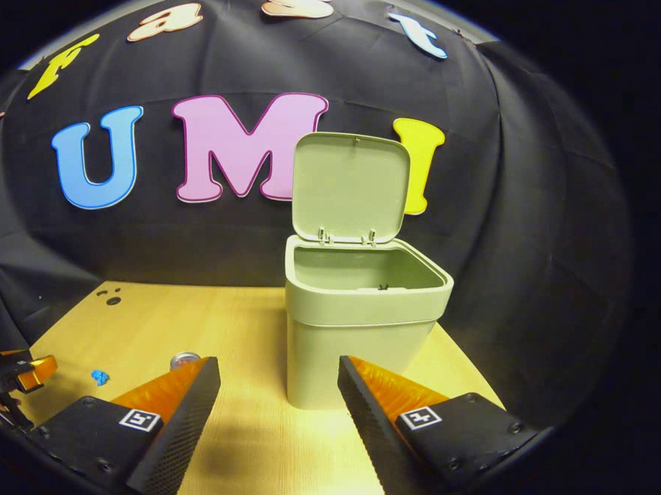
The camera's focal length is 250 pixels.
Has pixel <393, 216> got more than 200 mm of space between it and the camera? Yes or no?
yes
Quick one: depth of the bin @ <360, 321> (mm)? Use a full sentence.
From where the picture was taken, the bin @ <360, 321> is about 239 mm away.
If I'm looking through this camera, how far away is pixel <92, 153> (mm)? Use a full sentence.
From the lens, pixel <92, 153> is about 324 mm away.
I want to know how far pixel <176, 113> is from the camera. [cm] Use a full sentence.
Pixel <176, 113> is at a depth of 37.6 cm.
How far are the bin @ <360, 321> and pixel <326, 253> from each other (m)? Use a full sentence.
Between the bin @ <360, 321> and pixel <326, 253>, the distance is 0.200 m.
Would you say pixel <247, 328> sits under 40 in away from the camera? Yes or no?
yes
